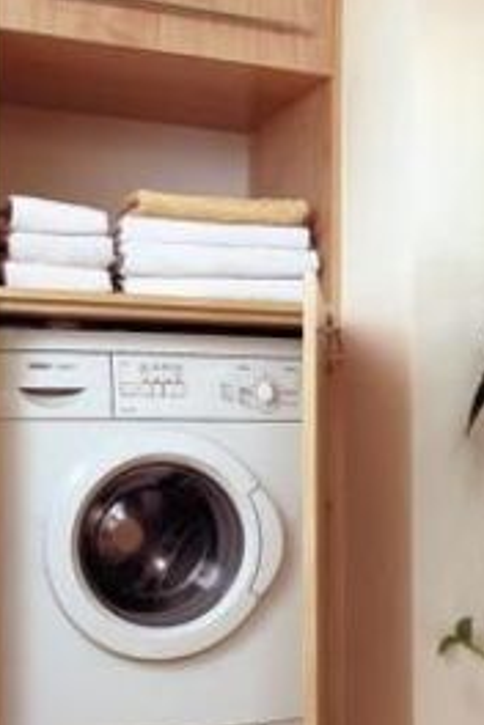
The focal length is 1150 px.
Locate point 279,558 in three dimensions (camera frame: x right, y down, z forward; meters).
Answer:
(0.07, 0.36, 2.07)

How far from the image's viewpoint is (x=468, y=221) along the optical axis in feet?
6.48

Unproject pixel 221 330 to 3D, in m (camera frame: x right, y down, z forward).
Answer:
(-0.04, -0.06, 2.20)

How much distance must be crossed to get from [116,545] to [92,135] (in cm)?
92

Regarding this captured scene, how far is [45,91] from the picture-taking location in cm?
240

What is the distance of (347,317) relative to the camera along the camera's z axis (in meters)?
2.18

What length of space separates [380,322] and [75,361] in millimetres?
532

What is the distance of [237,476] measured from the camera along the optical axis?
206 cm

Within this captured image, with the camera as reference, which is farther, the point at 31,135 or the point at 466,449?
the point at 31,135

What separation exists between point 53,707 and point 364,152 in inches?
44.5

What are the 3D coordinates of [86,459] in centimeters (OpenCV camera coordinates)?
(-26, 17, 200)

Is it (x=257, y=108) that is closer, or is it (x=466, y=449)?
(x=466, y=449)

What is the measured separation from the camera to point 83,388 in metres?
2.02

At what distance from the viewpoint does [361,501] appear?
2098mm

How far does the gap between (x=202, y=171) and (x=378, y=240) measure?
0.70 meters

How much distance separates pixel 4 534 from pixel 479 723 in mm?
878

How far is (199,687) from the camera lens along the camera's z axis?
2.02 m

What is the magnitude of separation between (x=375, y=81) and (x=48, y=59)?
0.59 metres

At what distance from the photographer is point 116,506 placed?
2.09 m

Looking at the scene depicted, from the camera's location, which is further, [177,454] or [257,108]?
[257,108]

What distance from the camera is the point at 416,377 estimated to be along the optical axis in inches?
76.1
